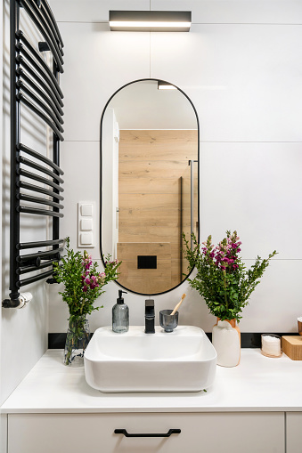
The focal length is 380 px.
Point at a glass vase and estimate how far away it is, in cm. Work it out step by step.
Pixel: (77, 341)
Opposite edges: (72, 365), (80, 316)
Size in pixels = √((80 − 72)² + (365 − 316)²) = 50 px
Physical size ≈ 20.3 cm
Distance = focal length × physical size ÷ size in pixels = 380 × 20.3 ÷ 50 = 154.3 cm
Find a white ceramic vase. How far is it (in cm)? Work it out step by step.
Pixel: (226, 343)
Opposite edges: (224, 320), (229, 366)
Size in pixels = √((229 − 224)² + (366 − 320)²) = 46 px
Physical size ≈ 18.8 cm
Distance = focal length × physical size ÷ size in pixels = 380 × 18.8 ÷ 46 = 155.3 cm
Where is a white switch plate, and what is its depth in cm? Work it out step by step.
Pixel: (86, 224)
Opposite edges: (85, 247), (86, 201)
Size in pixels = √((86 − 85)² + (247 − 201)²) = 46 px
Physical size ≈ 21.3 cm
Distance = focal length × physical size ÷ size in pixels = 380 × 21.3 ÷ 46 = 176.0 cm
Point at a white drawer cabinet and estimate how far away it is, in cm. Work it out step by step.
Pixel: (147, 423)
Opposite edges: (8, 433), (283, 433)
Size in pixels = 283 − 8 = 275 px
Physical size ≈ 91.6 cm
Distance = focal length × physical size ÷ size in pixels = 380 × 91.6 ÷ 275 = 126.6 cm
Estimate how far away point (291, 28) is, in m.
1.767
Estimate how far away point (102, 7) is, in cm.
173.7
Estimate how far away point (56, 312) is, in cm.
172.6
